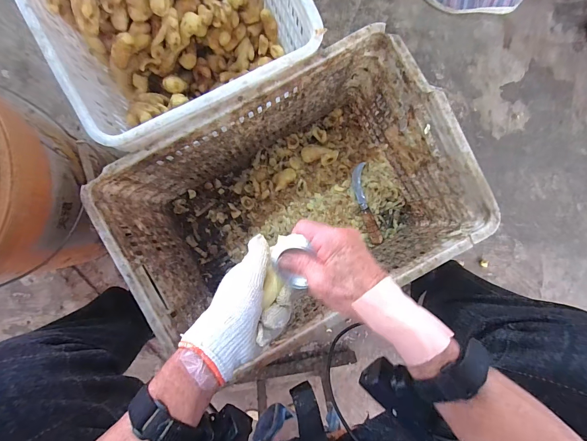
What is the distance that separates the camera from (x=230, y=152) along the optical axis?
583 mm

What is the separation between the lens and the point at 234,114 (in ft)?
1.459

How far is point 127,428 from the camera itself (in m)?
0.250

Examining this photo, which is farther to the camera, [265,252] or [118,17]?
[118,17]

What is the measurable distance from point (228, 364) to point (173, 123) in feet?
1.057

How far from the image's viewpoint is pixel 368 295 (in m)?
0.251

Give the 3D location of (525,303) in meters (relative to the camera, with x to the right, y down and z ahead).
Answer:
(0.282, 0.101, 0.363)

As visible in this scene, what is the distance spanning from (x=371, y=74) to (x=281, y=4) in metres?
0.195

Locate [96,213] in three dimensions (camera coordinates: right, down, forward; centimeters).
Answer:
(-27.6, -0.9, 41.8)

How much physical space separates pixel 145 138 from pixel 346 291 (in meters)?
0.348

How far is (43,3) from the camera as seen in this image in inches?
17.88

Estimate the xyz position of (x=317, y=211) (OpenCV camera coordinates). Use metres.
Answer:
(0.052, -0.020, 0.640)

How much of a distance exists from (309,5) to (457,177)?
336 millimetres

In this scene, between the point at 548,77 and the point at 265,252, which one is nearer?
the point at 265,252

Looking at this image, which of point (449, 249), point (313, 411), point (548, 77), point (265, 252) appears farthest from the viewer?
point (548, 77)

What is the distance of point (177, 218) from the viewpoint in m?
0.695

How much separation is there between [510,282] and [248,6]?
2.749 feet

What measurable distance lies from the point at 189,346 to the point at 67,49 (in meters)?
0.494

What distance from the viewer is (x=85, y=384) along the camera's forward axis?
0.290 metres

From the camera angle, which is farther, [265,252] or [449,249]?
[449,249]

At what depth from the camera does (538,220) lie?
2.397 feet

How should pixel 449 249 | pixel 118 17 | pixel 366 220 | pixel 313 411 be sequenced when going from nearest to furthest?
pixel 313 411, pixel 449 249, pixel 118 17, pixel 366 220

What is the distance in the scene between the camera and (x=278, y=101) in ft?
1.566
